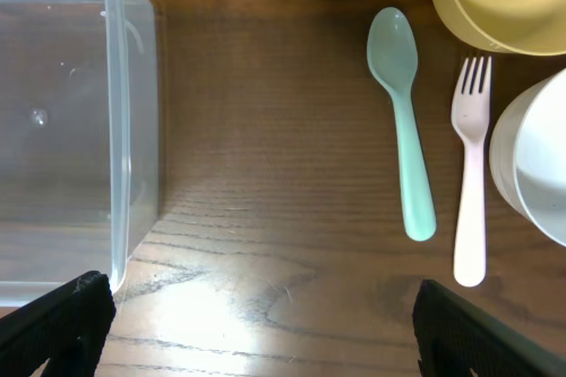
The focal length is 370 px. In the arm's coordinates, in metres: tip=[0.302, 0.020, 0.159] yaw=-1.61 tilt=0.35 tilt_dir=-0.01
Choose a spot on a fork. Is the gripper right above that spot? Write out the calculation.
Fork: pixel (471, 100)
Going straight down, the gripper lands at: (262, 201)
Gap right in the image ≈ 0.142 m
Gap up in the image ≈ 0.072 m
Image right, in the arm's axes = (cos(yaw), sin(yaw)) = (cos(-1.61), sin(-1.61)) = (-0.039, -0.999)
Image up, in the arm's axes = (-sin(yaw), cos(yaw)) = (0.999, -0.039)
Move = gap right * image right + gap up * image up = 0.142 * (-0.039, -0.999) + 0.072 * (0.999, -0.039) = (0.066, -0.145) m
New position = tip + move = (0.302, 0.020) + (0.066, -0.145) = (0.368, -0.125) m
Distance to move = sqrt(0.066^2 + (-0.145)^2) = 0.159 m
Lined up (within 0.02 m)? 0.159 >= 0.02, so no
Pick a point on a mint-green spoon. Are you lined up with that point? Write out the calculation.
Mint-green spoon: pixel (391, 41)
Going straight down, the gripper lands at: (262, 201)
Gap right in the image ≈ 0.085 m
Gap up in the image ≈ 0.109 m
Image right, in the arm's axes = (cos(yaw), sin(yaw)) = (cos(-1.61), sin(-1.61)) = (-0.039, -0.999)
Image up, in the arm's axes = (-sin(yaw), cos(yaw)) = (0.999, -0.039)
Move = gap right * image right + gap up * image up = 0.085 * (-0.039, -0.999) + 0.109 * (0.999, -0.039) = (0.106, -0.089) m
New position = tip + move = (0.302, 0.020) + (0.106, -0.089) = (0.408, -0.069) m
Distance to move = sqrt(0.106^2 + (-0.089)^2) = 0.138 m
Lined up (within 0.02 m)? 0.138 >= 0.02, so no
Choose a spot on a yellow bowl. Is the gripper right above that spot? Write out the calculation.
Yellow bowl: pixel (537, 13)
Going straight down, the gripper lands at: (262, 201)
Gap right in the image ≈ 0.183 m
Gap up in the image ≈ 0.130 m
Image right, in the arm's axes = (cos(yaw), sin(yaw)) = (cos(-1.61), sin(-1.61)) = (-0.039, -0.999)
Image up, in the arm's axes = (-sin(yaw), cos(yaw)) = (0.999, -0.039)
Move = gap right * image right + gap up * image up = 0.183 * (-0.039, -0.999) + 0.130 * (0.999, -0.039) = (0.123, -0.188) m
New position = tip + move = (0.302, 0.020) + (0.123, -0.188) = (0.425, -0.168) m
Distance to move = sqrt(0.123^2 + (-0.188)^2) = 0.225 m
Lined up (within 0.02 m)? 0.225 >= 0.02, so no
